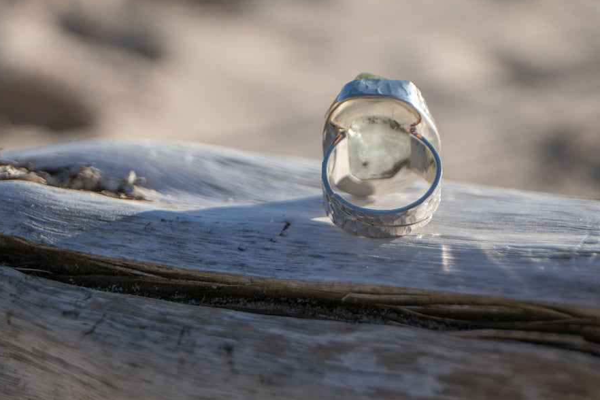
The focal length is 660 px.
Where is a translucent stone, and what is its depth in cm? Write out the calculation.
Position in the image: (377, 147)
Opposite edges: (372, 115), (382, 178)
Apparent size = √((382 − 372)² + (178 − 115)²) = 64 px
True size ≈ 1.2 cm
Depth = focal length × true size ÷ apparent size = 660 × 1.2 ÷ 64 = 12.4 cm
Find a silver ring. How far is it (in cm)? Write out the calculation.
Position in the image: (380, 158)
Opposite edges: (377, 77), (383, 236)
Apparent size = √((383 − 377)² + (236 − 77)²) = 159 px
True size ≈ 2.9 cm
Depth = focal length × true size ÷ apparent size = 660 × 2.9 ÷ 159 = 12.0 cm
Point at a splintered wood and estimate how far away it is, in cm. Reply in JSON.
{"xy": [50, 175], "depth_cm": 13.3}
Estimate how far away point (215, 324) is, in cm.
10.4
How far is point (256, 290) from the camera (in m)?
0.108
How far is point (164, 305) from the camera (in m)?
0.107
